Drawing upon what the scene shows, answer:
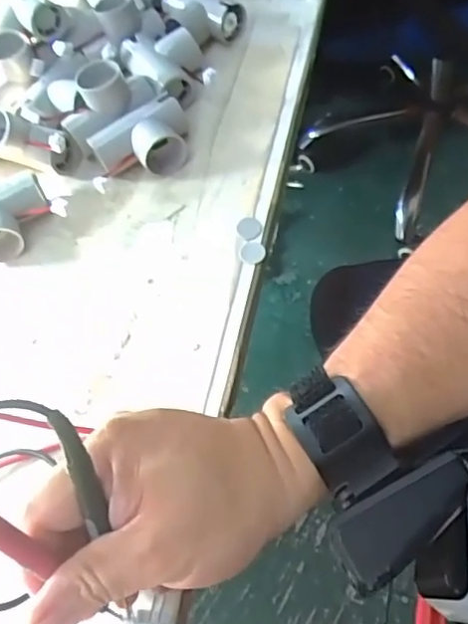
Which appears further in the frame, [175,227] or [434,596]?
[175,227]

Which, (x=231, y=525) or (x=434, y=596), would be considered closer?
(x=231, y=525)

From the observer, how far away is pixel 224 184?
1.447ft

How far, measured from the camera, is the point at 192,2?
51.4 centimetres

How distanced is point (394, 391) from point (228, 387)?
0.382 ft

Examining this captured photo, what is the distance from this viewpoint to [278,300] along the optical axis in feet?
4.195

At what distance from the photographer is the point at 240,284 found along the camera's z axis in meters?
0.394

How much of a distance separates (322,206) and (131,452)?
1.180 m

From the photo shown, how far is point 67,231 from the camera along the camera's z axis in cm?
44.7

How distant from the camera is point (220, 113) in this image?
0.485 m

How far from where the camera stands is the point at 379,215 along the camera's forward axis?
133.4 cm

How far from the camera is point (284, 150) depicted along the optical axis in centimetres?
44.6

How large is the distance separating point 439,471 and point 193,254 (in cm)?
21.7

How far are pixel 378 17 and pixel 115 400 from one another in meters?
0.759

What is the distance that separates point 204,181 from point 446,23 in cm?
65.7

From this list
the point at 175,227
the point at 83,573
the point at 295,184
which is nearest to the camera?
the point at 83,573

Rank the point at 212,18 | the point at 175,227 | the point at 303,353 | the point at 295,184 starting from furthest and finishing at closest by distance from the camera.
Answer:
1. the point at 295,184
2. the point at 303,353
3. the point at 212,18
4. the point at 175,227

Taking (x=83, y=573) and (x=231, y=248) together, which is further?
(x=231, y=248)

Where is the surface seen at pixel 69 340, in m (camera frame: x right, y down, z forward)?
(-0.108, 0.019, 0.396)

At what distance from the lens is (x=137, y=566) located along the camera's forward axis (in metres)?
0.250

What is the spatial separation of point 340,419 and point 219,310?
140mm

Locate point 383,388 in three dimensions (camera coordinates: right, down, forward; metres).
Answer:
(0.069, 0.035, 0.274)

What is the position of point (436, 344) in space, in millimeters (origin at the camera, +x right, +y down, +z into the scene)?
(92, 15, 269)
